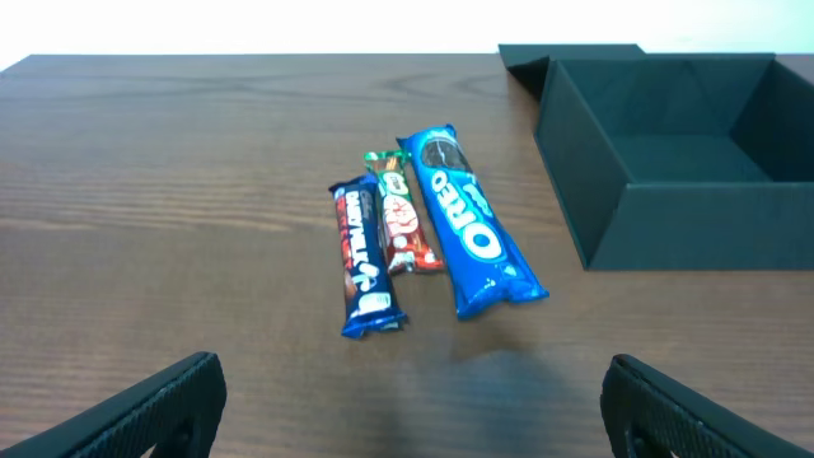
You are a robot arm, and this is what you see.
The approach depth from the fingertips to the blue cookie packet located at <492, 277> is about 0.142 m.
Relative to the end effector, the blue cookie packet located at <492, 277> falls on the right.
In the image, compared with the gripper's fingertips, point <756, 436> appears lower.
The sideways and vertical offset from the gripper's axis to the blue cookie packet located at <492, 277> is 0.051 m to the right and 0.065 m down.
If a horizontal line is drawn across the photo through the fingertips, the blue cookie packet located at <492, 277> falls above it.
